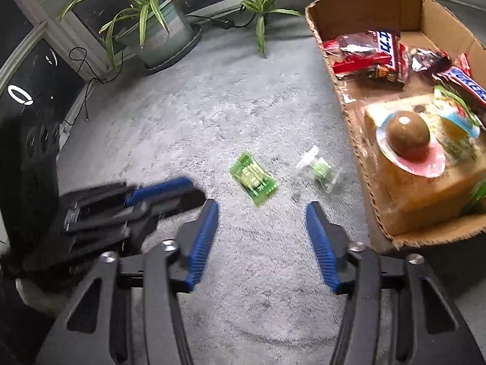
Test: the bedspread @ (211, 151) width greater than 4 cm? No bedspread in view, so I can't say.
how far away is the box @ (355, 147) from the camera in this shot Looks like 10.6 cm.
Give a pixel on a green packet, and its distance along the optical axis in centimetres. (254, 179), 18.6 cm
